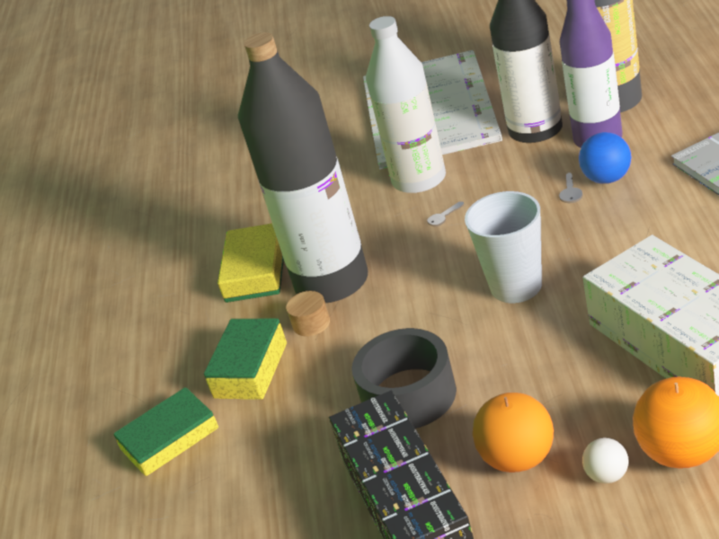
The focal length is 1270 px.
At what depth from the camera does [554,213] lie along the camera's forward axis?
145.9 centimetres

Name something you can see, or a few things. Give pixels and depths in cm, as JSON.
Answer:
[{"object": "cylinder", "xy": [308, 313], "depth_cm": 136.7}, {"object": "cup", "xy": [510, 251], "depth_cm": 129.8}]

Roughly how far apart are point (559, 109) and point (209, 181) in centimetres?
46.6

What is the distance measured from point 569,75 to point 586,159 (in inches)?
4.31

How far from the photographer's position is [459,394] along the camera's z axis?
126.0 cm

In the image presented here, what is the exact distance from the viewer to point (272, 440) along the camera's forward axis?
4.161 feet

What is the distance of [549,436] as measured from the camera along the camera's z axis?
1.138 metres

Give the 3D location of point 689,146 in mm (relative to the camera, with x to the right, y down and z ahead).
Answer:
(385, -143, 1480)

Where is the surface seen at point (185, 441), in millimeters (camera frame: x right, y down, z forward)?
(-175, 173, 1279)

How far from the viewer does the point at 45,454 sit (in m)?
1.329

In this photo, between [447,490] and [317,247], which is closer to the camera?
[447,490]

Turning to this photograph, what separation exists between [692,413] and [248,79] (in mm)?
548

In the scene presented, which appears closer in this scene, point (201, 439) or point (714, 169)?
point (201, 439)

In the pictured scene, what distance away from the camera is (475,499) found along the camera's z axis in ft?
3.770

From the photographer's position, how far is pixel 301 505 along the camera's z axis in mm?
1191

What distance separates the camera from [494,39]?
1515 mm

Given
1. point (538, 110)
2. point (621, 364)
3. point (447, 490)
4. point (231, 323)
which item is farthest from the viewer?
point (538, 110)

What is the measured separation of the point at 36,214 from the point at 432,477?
83.7 centimetres
